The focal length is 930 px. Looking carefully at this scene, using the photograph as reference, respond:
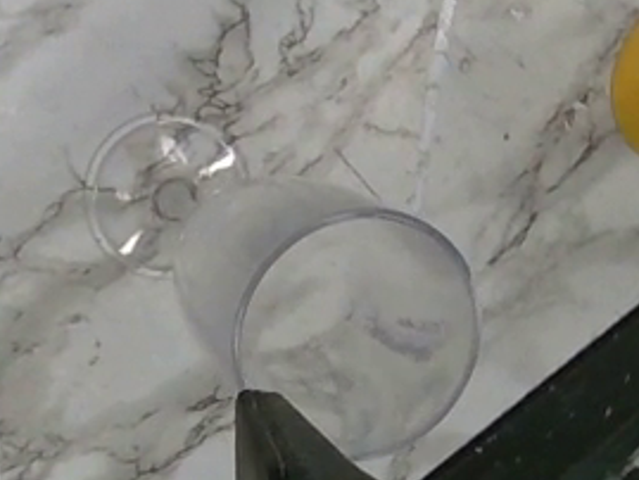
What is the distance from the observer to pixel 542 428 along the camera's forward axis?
46.5cm

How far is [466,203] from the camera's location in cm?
42.9

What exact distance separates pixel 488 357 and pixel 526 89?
12.2 centimetres

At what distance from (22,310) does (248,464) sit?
26.2 cm

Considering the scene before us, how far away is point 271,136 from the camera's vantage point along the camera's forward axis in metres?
0.394

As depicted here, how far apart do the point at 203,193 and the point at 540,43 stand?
0.524ft

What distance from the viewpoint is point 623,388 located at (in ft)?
1.557

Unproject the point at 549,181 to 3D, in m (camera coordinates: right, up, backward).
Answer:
(0.100, 0.025, -0.440)

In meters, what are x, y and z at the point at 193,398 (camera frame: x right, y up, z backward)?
(-0.055, -0.069, -0.403)

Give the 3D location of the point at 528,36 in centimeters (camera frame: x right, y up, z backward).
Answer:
(8.7, 8.6, -42.3)

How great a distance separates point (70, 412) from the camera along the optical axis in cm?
38.6

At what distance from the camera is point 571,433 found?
1.542 feet

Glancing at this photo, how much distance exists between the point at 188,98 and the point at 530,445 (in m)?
0.235

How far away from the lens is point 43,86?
359 mm

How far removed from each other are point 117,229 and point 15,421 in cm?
9.4

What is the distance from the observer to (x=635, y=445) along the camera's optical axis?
0.483 m

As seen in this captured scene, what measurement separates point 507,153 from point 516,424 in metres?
0.129

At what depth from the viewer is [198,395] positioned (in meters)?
0.404
